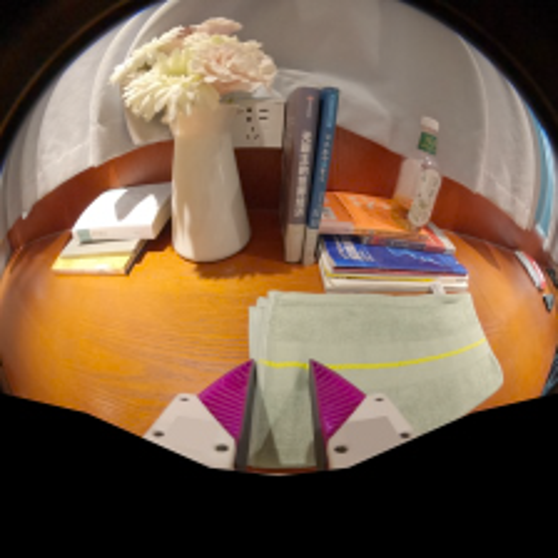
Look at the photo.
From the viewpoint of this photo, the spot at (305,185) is 9.2 inches away.
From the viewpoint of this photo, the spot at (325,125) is 7.2 inches away.
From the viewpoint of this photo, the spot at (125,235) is 11.6 inches away.
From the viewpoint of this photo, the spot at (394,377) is 7.4 inches away.
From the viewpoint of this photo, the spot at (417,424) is 5.7 inches away.
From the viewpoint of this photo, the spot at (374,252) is 12.0 inches away.
